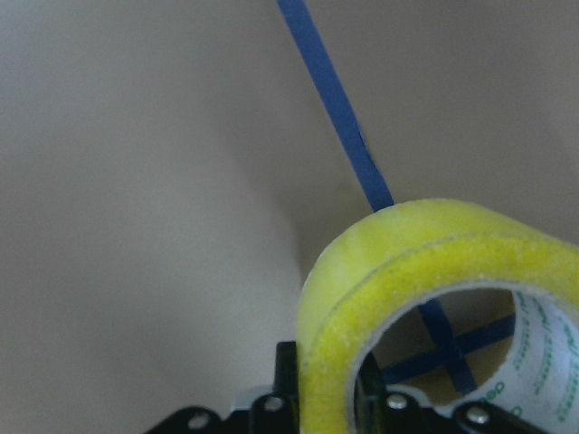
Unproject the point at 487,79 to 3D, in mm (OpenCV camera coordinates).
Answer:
(80, -56, 171)

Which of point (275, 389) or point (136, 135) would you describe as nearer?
point (275, 389)

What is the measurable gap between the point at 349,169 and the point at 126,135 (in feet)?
0.326

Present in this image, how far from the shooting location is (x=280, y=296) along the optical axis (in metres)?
0.196

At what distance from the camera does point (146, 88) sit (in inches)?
7.13

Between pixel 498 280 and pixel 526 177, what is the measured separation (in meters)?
0.075

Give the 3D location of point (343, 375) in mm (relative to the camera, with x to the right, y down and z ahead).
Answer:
(16, 49, 129)

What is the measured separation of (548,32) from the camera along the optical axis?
16.6cm

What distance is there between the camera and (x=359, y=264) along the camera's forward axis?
13.5 centimetres

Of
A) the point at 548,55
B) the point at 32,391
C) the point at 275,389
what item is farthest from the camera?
the point at 32,391

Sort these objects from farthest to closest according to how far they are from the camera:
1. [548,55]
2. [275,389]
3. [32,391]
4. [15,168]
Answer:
[32,391] → [15,168] → [548,55] → [275,389]

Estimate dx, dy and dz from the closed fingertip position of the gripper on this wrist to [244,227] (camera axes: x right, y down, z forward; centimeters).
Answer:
(-3.3, -5.3, 3.1)

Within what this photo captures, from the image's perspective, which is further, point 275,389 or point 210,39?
point 210,39

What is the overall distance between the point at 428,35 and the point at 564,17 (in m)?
0.053

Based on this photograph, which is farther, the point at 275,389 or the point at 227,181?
the point at 227,181

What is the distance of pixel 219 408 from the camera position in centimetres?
21.1

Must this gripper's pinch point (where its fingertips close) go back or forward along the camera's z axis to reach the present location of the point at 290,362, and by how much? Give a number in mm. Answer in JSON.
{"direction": "back", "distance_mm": 19}

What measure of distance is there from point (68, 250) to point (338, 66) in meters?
0.149

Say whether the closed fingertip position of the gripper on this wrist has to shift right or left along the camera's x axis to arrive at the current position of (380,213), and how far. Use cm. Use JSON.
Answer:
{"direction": "right", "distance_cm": 2.6}

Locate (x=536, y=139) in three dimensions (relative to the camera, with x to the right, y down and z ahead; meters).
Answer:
(0.102, -0.032, 0.175)

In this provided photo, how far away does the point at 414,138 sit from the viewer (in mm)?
178

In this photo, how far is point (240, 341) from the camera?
0.665 feet

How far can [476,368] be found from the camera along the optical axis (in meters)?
0.196

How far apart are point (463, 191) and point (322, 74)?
7.8 cm

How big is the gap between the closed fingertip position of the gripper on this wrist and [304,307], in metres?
0.024

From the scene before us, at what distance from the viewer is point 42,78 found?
0.601 ft
